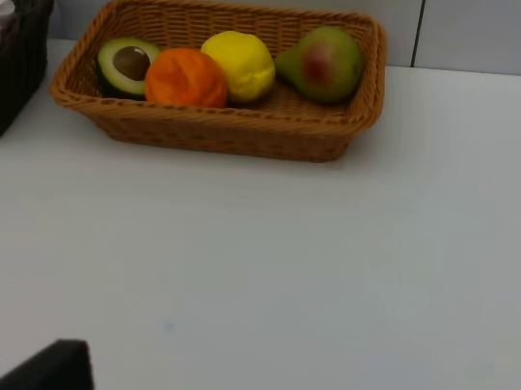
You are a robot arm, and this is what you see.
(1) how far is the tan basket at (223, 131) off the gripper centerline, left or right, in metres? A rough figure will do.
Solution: Close to 0.07 metres left.
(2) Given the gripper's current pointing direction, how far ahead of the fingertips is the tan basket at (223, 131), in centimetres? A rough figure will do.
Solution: The tan basket at (223, 131): 39 centimetres.
